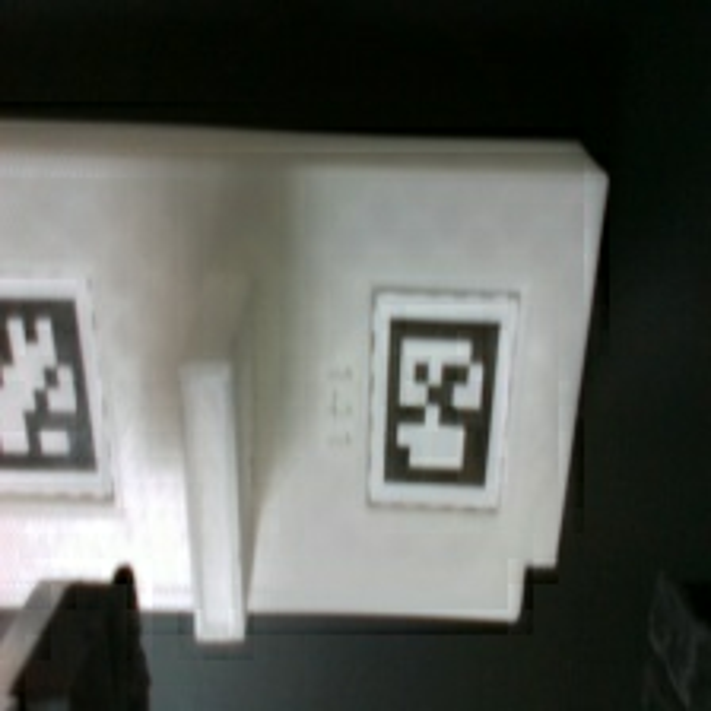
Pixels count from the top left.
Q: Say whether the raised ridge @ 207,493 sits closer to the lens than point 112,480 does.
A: yes
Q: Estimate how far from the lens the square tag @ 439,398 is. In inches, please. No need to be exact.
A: 4 in
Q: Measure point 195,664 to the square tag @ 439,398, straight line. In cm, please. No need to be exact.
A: 8 cm
